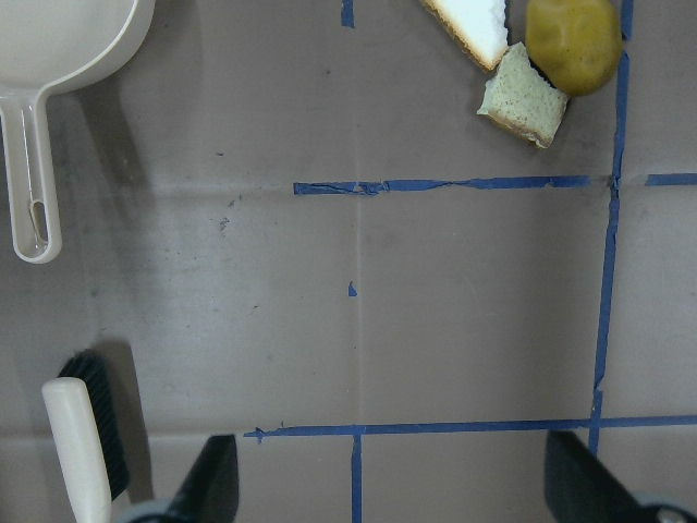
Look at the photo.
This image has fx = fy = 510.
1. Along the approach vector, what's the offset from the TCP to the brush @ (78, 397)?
About 26.7 cm along the axis.
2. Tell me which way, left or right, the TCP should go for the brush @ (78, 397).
The brush @ (78, 397)? left.
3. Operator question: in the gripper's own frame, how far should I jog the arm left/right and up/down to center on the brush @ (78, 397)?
You'd move 24.7 cm to the left and 8.9 cm down.
